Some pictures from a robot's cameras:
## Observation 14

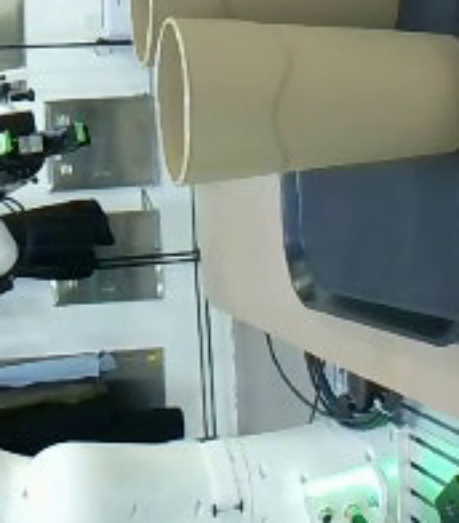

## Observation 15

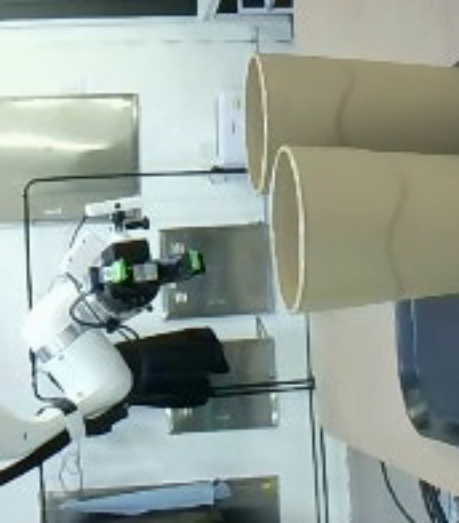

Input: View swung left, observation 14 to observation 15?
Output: yes
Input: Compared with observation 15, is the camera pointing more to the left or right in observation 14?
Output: right
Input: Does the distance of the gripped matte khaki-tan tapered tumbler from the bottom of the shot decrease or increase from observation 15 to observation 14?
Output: increase
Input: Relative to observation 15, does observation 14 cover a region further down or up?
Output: down
